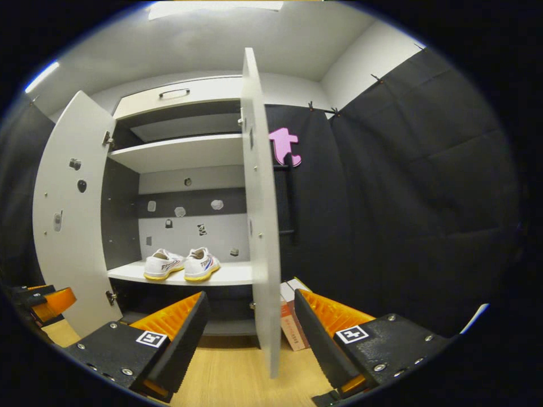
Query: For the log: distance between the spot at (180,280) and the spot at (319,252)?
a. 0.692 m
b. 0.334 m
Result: a.
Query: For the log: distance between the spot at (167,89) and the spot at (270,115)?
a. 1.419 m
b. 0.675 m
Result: b.
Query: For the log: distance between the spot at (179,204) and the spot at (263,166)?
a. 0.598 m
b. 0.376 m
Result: a.
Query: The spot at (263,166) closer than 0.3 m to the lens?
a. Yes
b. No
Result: a.
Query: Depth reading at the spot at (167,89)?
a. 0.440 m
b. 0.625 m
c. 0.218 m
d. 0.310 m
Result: a.
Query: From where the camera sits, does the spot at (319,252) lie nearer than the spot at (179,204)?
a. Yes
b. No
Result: b.
